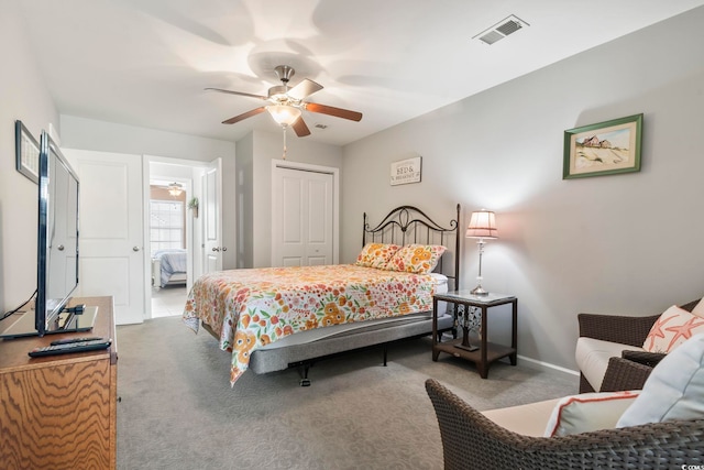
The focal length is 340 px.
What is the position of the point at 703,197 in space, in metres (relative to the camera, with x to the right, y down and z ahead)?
(2.15, -0.23, 2.11)

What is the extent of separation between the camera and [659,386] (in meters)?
0.72

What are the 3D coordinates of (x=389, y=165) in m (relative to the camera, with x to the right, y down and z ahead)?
(0.50, -0.91, 4.51)

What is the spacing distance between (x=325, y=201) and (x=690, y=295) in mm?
4157

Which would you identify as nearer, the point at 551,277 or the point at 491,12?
the point at 491,12

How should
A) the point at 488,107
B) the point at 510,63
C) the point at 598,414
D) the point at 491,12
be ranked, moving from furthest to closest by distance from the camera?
the point at 488,107 → the point at 510,63 → the point at 491,12 → the point at 598,414

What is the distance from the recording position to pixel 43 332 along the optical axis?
1.42 m

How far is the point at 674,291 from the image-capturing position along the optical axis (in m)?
2.21

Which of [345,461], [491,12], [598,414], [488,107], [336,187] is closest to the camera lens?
[598,414]

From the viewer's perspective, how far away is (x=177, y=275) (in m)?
7.37

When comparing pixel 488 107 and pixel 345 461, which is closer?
pixel 345 461

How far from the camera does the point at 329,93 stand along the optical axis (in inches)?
132

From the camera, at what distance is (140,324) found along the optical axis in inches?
174

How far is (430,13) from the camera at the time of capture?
2.14 meters

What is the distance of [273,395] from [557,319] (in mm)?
2299

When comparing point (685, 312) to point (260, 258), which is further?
point (260, 258)

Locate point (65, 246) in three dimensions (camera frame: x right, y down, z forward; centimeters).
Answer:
(-155, 6, 187)

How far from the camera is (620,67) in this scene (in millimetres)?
2447

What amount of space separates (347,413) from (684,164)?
266cm

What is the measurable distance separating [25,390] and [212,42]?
7.58ft

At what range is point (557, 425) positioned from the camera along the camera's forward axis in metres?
0.84

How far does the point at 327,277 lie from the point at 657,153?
262 centimetres

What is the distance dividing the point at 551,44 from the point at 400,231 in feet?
8.01
